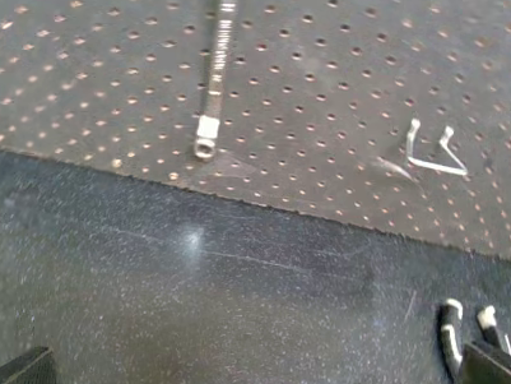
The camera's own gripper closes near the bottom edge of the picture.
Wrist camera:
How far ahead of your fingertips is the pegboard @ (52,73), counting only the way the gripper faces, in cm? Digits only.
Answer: 25.7
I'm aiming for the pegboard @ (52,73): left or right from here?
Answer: left
